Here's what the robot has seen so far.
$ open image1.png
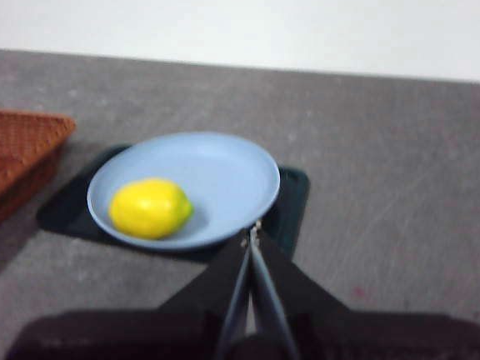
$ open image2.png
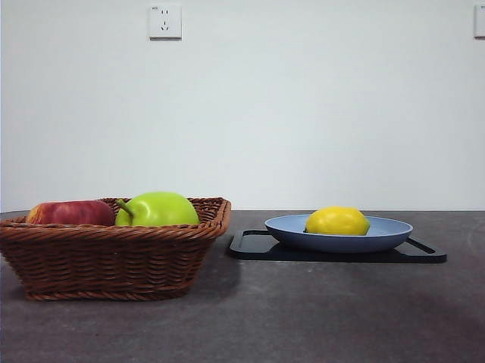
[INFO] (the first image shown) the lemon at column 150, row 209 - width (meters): 0.074
